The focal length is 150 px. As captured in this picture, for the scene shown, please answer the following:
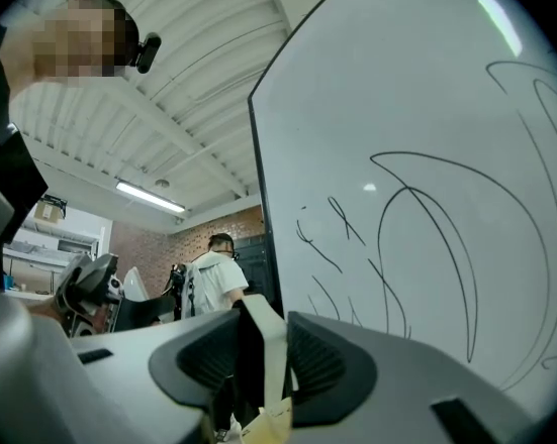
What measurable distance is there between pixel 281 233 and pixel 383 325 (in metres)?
0.17

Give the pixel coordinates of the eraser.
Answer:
(258, 353)

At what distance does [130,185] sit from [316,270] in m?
2.44

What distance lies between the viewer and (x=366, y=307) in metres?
0.12

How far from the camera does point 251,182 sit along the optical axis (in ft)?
9.34

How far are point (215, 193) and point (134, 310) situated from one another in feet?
10.04

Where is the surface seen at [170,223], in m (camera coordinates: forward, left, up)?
(3.155, 2.597, -0.002)

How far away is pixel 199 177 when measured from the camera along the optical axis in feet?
7.72

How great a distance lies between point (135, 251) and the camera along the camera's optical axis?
11.843 ft

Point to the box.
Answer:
[266, 438]

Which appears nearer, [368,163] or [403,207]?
[403,207]

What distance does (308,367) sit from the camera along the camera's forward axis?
6.6cm

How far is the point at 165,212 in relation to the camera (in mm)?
3004

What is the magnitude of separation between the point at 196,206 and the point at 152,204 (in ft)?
3.21

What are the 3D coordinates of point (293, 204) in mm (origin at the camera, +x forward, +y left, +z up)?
(215, -21, 25)

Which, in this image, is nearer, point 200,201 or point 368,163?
point 368,163

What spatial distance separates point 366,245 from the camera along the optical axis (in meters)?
0.13

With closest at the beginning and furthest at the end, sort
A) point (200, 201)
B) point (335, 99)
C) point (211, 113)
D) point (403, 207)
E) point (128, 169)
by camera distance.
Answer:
point (403, 207), point (335, 99), point (211, 113), point (128, 169), point (200, 201)

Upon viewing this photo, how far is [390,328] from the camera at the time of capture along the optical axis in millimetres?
98
